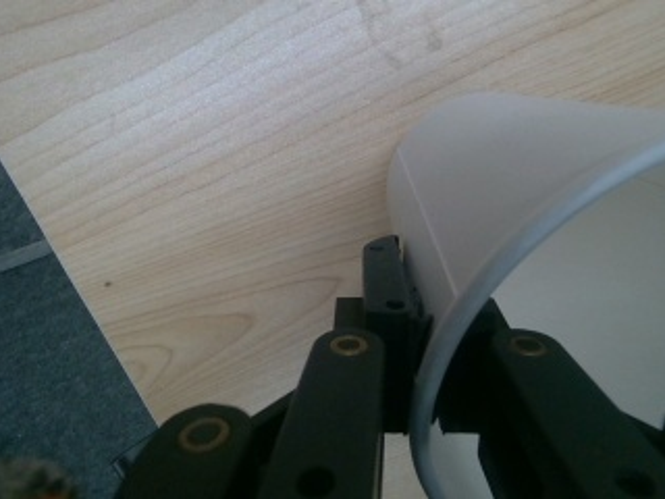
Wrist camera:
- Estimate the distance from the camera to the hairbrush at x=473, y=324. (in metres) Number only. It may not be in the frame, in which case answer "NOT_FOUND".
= NOT_FOUND
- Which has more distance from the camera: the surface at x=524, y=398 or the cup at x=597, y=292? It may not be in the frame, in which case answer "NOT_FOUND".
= cup at x=597, y=292
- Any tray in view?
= Nope.
